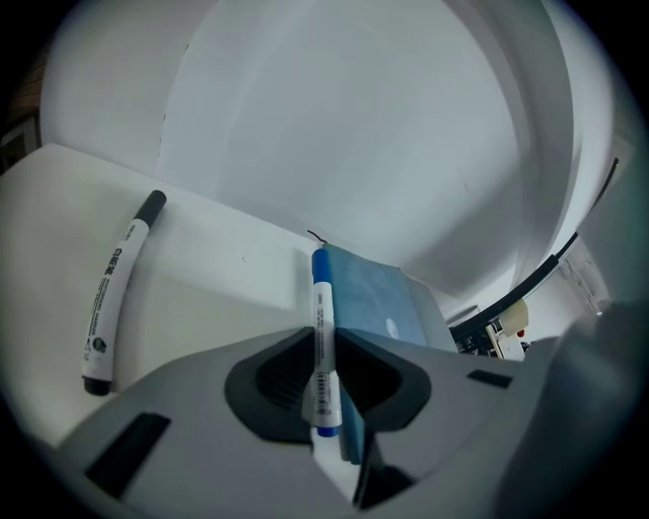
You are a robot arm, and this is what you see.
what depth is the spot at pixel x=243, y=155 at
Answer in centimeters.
roughly 25.0 centimeters
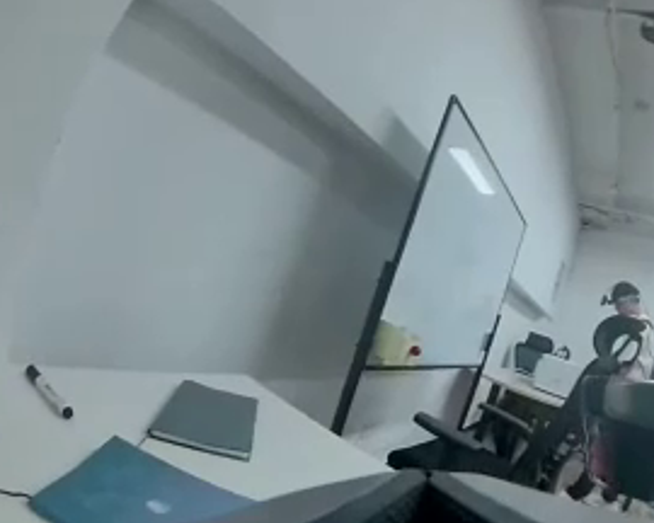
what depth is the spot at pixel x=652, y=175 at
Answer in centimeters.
roughly 273.2 centimeters
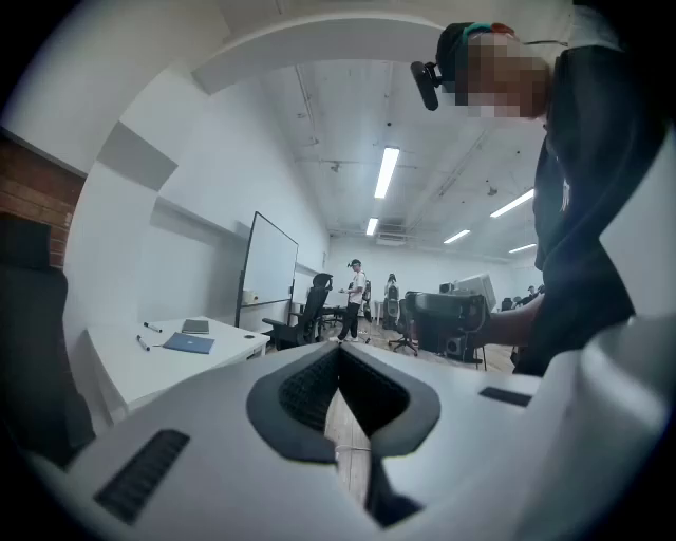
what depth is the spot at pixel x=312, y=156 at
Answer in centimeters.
roughly 214.0 centimeters
